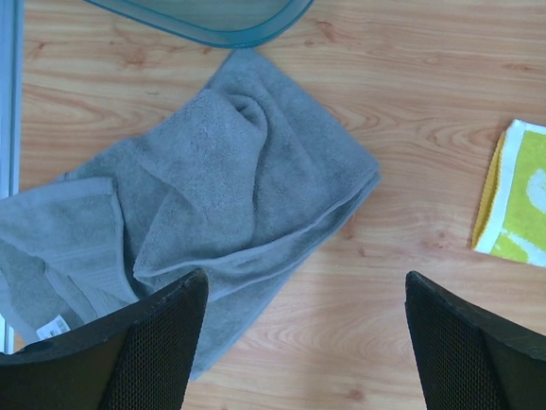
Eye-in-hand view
- the small white tag at 58,326 depth along approach from the jaw tips (cm): 7.7
- the grey towel at 231,189 separation from fingertips (cm): 15.7
- the small white tag at 58,326 horizontal offset from tool tip (cm): left: 24.3
